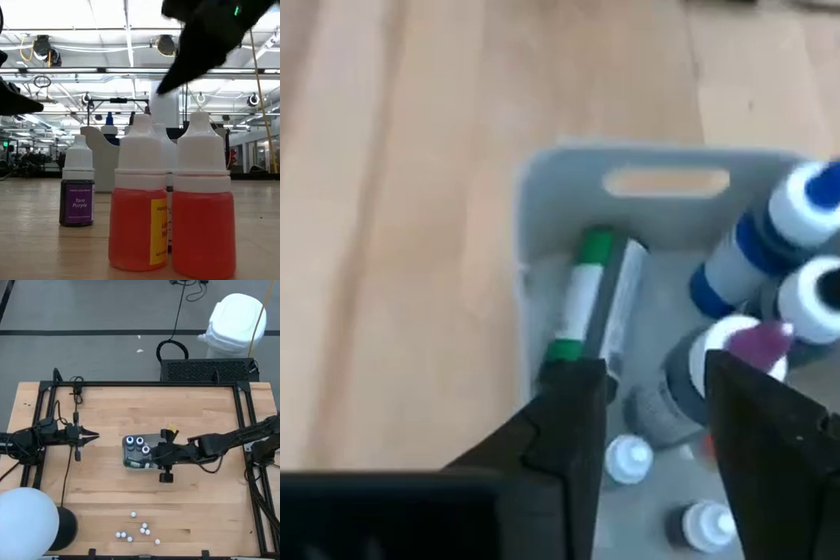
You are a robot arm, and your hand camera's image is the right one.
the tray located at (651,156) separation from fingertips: 11.5 cm
